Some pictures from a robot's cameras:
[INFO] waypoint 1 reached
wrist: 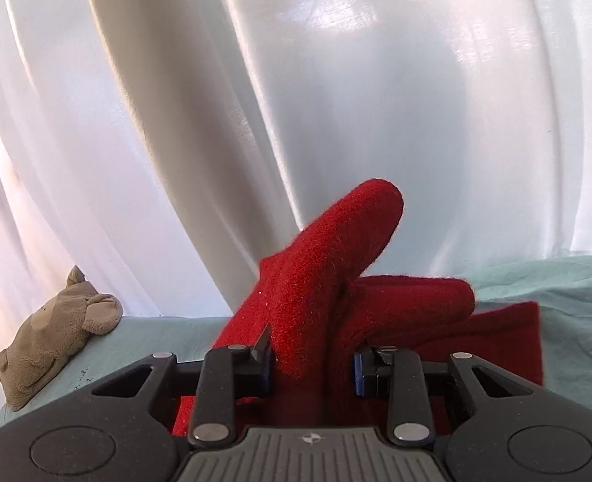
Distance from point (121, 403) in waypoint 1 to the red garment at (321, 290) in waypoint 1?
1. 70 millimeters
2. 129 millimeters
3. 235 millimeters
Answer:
1.
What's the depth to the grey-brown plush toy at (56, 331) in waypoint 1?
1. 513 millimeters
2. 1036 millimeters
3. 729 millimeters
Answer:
1.
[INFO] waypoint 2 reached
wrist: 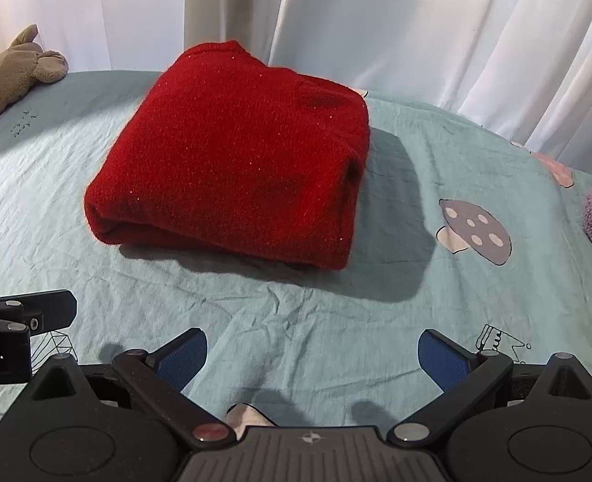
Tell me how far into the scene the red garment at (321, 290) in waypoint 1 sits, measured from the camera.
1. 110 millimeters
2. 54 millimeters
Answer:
1.
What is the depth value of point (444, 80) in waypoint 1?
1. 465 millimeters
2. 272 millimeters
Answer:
2.
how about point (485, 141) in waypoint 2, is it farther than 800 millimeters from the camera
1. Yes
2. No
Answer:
2.
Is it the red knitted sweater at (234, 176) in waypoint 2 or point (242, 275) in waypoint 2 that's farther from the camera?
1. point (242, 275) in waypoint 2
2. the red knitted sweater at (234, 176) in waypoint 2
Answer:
1.
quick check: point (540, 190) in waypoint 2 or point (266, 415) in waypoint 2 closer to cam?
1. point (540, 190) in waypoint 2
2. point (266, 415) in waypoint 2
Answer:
2.
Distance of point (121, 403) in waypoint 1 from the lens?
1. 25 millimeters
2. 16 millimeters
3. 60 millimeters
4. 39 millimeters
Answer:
3.
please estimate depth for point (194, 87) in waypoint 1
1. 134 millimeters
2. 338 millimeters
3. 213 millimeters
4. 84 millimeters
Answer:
2.
